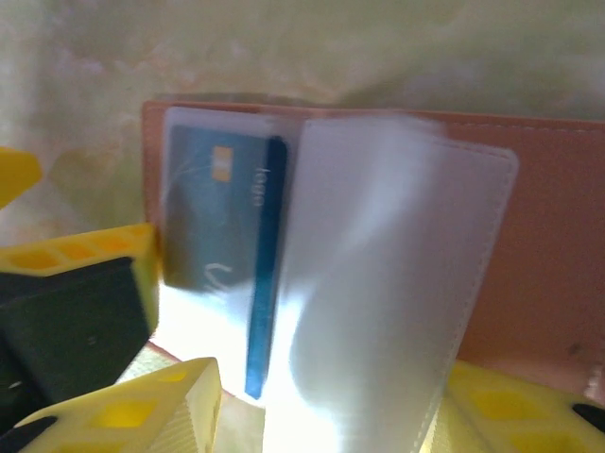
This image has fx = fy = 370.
How far away does the spot at pixel [555, 71] sit from the point where this was shot? Answer: 8 cm.
what depth is the spot at pixel [552, 36] at Answer: 8 cm.
Checking: how far is the spot at pixel [520, 135] from my camera right now? Answer: 8 cm.
Say how far the spot at pixel [71, 375] is from the spot at pixel [520, 135]. Answer: 14 cm.
